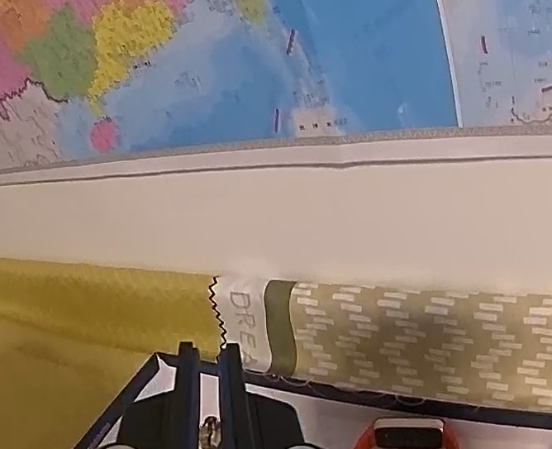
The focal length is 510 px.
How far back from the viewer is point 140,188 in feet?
1.37

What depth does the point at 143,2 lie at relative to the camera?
1.032ft

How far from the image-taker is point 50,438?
35.6cm

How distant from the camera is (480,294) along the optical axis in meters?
0.32

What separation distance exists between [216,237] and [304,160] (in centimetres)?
11.4

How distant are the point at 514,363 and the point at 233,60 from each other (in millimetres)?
276

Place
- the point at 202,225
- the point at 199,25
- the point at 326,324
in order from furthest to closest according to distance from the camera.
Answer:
1. the point at 202,225
2. the point at 326,324
3. the point at 199,25

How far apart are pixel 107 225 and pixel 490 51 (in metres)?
0.36

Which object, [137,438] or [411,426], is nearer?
[137,438]

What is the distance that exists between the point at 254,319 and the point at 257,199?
0.10m

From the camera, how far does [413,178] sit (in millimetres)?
312

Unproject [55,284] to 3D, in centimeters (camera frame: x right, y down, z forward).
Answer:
(-24.0, 6.6, 51.8)

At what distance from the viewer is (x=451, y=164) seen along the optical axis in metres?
0.29

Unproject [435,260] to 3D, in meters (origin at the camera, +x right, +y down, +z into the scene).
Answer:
(0.109, 0.023, 0.334)

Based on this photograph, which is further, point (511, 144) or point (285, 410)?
point (511, 144)

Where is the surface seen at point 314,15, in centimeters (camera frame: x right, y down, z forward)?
(2.5, -12.0, 27.7)

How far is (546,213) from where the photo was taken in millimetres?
281

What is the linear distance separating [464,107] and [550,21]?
0.07 m

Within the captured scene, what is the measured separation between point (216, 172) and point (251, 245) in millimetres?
66

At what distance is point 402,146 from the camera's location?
302mm

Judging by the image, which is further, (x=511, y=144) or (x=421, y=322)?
(x=421, y=322)

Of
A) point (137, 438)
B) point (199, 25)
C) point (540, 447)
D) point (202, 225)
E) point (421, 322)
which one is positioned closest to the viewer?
point (137, 438)

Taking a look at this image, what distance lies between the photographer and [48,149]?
1.454 feet
